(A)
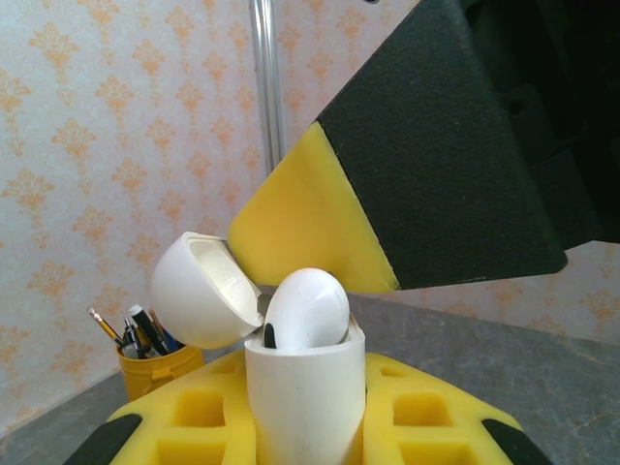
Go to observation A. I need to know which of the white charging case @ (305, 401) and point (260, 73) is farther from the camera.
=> point (260, 73)
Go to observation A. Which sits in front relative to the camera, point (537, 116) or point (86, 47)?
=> point (537, 116)
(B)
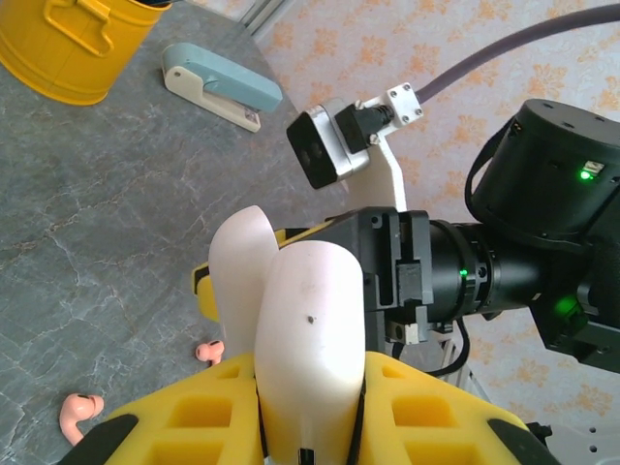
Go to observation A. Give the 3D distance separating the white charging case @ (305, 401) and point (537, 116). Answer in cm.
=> 6.8
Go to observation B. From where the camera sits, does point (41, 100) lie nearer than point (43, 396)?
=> No.
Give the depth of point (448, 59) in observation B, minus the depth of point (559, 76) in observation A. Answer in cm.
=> 54.8
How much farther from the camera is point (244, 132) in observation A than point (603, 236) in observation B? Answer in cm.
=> 62.4
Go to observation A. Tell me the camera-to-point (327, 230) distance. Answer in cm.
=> 7.4
